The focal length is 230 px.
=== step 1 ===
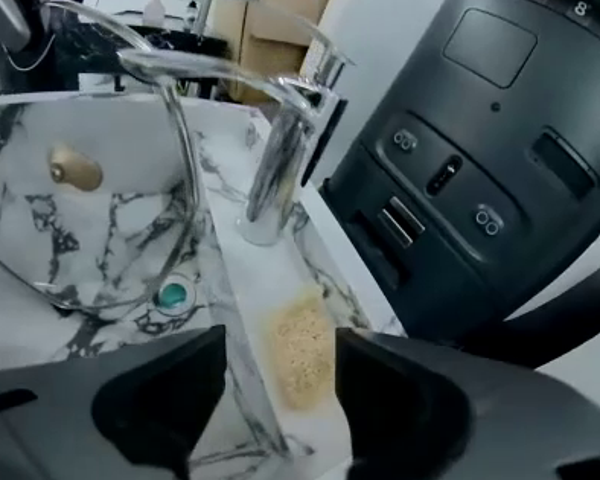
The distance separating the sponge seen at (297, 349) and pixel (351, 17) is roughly 73.8 centimeters.
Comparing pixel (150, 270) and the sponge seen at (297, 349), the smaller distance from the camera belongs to the sponge seen at (297, 349).
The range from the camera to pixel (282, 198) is 19.1 centimeters.
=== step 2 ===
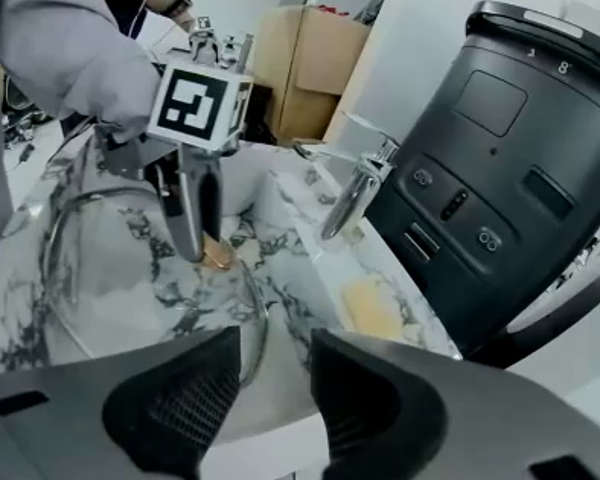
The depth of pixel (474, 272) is 49.5 centimeters.
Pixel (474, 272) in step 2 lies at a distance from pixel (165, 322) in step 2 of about 64.5 centimeters.
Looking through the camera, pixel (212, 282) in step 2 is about 37.4 centimeters away.
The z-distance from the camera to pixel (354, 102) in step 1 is 68.9 centimeters.
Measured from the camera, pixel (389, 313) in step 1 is 18.9 centimeters away.
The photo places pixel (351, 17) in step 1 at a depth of 44.9 centimeters.
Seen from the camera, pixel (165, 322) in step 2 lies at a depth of 29.3 centimeters.
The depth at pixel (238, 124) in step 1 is 33.2 centimeters.
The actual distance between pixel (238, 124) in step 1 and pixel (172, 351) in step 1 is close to 35.3 centimeters.
